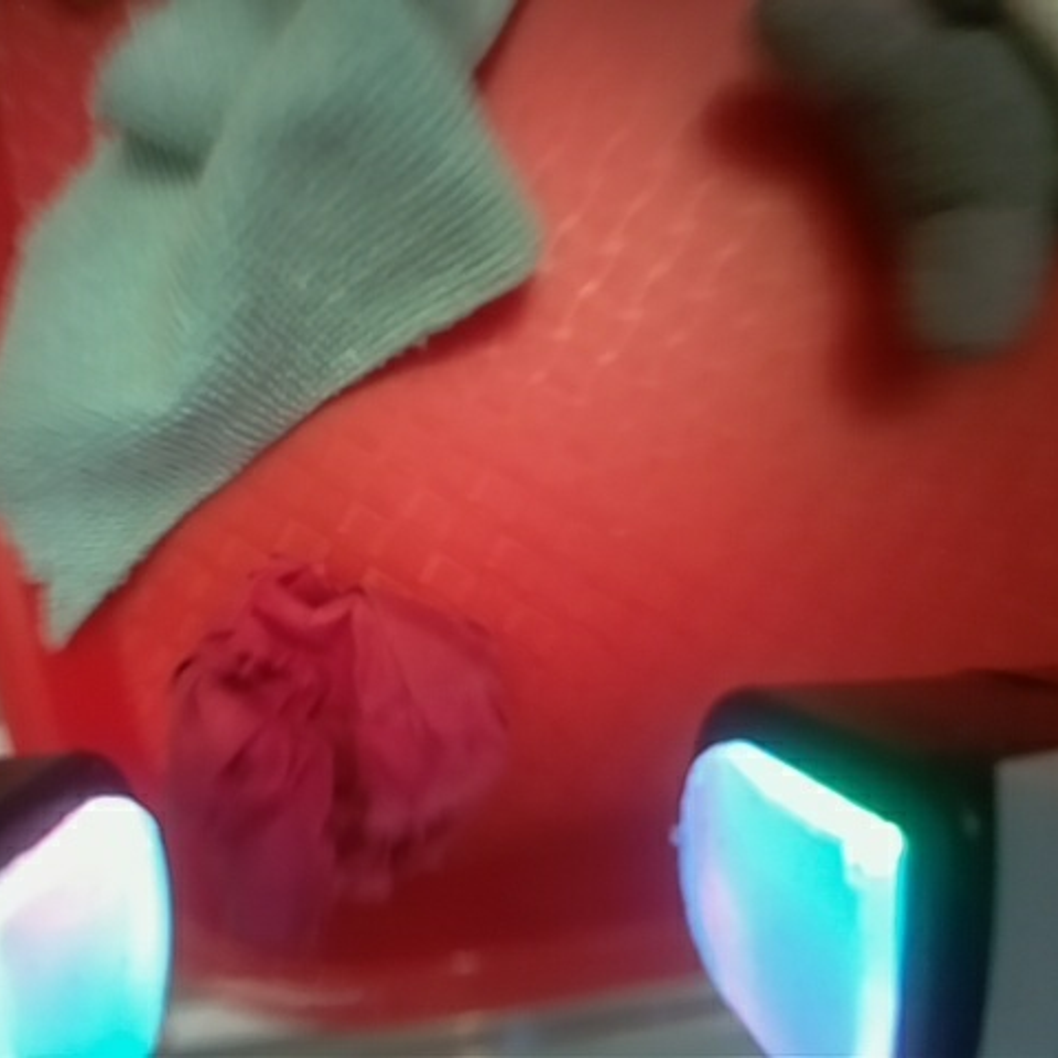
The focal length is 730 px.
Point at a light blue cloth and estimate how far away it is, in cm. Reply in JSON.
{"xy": [296, 203], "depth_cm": 9.7}
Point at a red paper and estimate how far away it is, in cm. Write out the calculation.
Location: (340, 717)
Endpoints: (210, 891), (426, 607)
Size in pixels = √((426 - 210)² + (891 - 607)²) = 357 px
Actual size ≈ 4.7 cm
Distance = focal length · actual size / size in pixels = 730 · 4.7 / 357 = 9.6 cm
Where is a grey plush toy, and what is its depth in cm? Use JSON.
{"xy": [1001, 120], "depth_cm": 8.4}
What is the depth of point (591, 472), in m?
0.119
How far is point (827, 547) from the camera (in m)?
0.114
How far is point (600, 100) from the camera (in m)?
0.116
